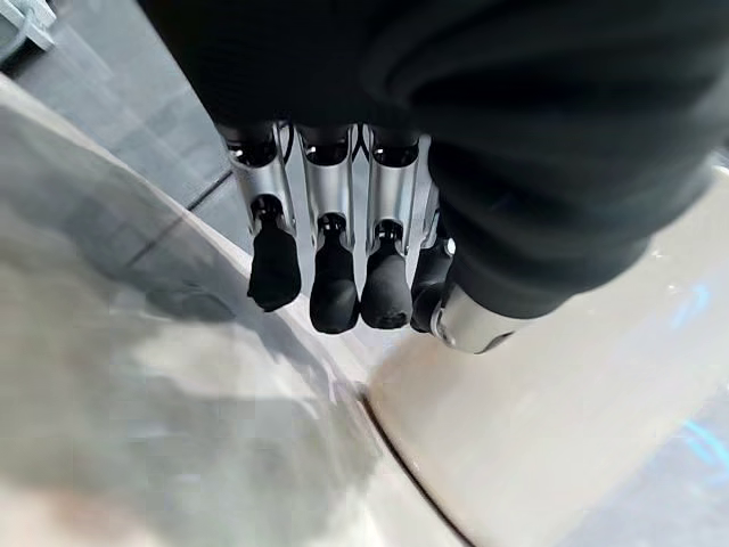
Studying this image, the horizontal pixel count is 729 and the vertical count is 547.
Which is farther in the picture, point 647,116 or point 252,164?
point 252,164

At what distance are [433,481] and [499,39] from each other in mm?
143

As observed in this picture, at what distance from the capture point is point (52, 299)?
6.1 centimetres

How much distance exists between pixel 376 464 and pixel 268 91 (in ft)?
0.362

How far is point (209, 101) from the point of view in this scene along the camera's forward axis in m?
0.072

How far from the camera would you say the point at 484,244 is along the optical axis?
0.233 feet

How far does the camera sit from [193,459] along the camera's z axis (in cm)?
6.3

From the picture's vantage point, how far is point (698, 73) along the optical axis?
3.8cm

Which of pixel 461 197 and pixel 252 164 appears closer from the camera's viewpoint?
pixel 461 197

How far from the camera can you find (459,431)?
141mm

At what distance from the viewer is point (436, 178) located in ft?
0.230

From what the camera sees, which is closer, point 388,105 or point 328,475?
point 388,105

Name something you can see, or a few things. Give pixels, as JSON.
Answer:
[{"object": "cream round-walled container", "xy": [570, 399]}]

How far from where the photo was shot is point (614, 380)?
0.154m

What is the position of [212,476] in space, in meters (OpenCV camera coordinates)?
(-0.028, 0.033, 0.064)

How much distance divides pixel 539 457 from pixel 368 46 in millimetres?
141

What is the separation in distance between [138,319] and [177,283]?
1.04 inches

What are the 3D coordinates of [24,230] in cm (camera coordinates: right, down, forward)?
(-6.5, -1.2, 6.7)
